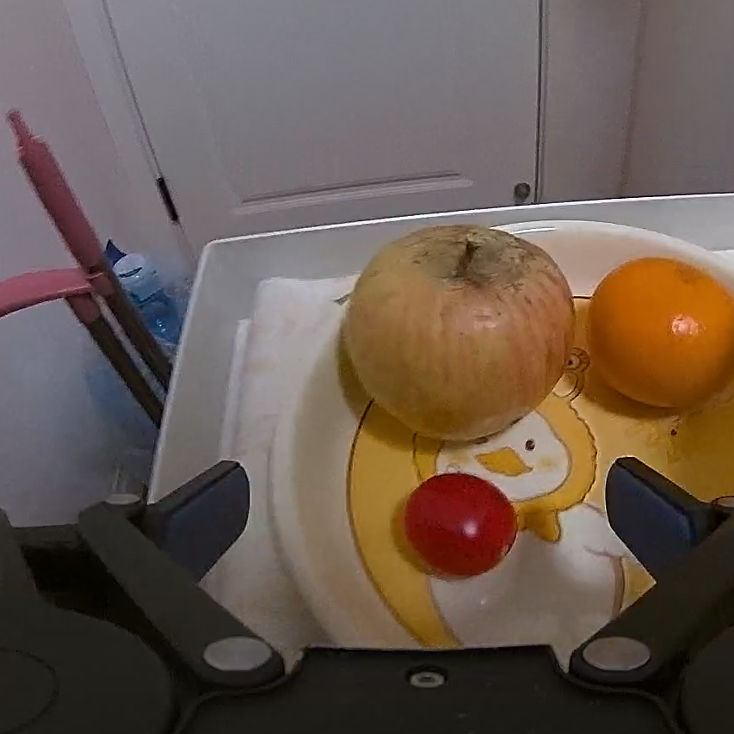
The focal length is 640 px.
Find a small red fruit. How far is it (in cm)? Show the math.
Pixel: (458, 521)
Edge pixels: (420, 485), (498, 562)
Size in pixels = √((498 − 420)² + (562 − 485)²) = 110 px
True size ≈ 3.2 cm
Distance = focal length × true size / size in pixels = 640 × 3.2 / 110 = 18.6 cm
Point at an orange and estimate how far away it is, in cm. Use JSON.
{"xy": [668, 335], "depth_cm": 19.9}
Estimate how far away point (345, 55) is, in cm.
106.0
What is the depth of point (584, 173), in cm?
130.1
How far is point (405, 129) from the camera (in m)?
1.187
